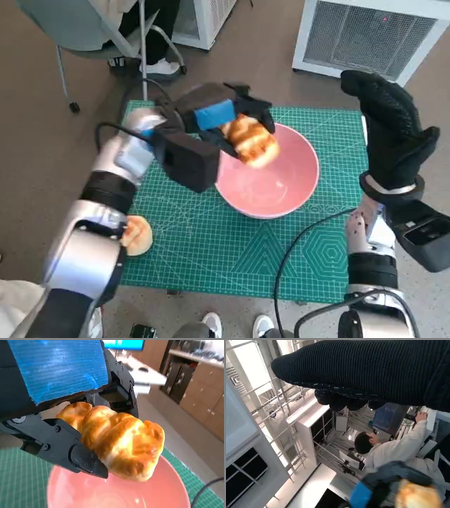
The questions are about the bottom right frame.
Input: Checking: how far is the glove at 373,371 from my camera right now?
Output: About 74 millimeters.
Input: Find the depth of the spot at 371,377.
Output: I'd estimate 76 millimeters.
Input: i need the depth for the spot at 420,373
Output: Close to 65 millimeters.
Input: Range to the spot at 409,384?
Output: It's 69 millimeters away.
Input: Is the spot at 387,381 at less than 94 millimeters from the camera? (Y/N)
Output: Y
